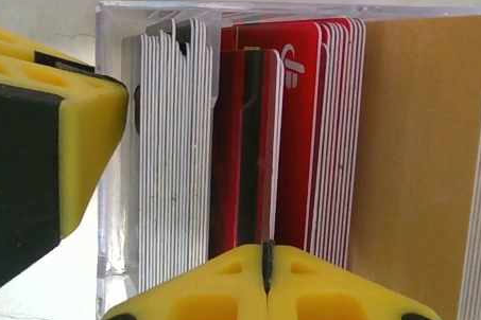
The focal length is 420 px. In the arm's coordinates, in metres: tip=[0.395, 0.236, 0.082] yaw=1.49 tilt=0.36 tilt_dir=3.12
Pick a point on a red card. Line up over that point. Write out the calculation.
Red card: pixel (244, 144)
Spot straight below the gripper: (270, 185)
Gap right in the picture: about -0.006 m
Gap up in the picture: about 0.027 m
Picture right, in the arm's axes = (cos(yaw), sin(yaw)) = (cos(1.49), sin(1.49)) = (0.081, 0.997)
Picture up, in the arm's axes = (-sin(yaw), cos(yaw)) = (-0.997, 0.081)
Move = gap right * picture right + gap up * picture up = -0.006 * (0.081, 0.997) + 0.027 * (-0.997, 0.081) = (-0.027, -0.004) m
Target = tip + move = (0.395, 0.236) + (-0.027, -0.004) = (0.368, 0.232) m
Distance to move = sqrt((-0.027)^2 + (-0.004)^2) = 0.027 m
Lined up before moving (within 0.02 m)? 0.027 >= 0.02, so no
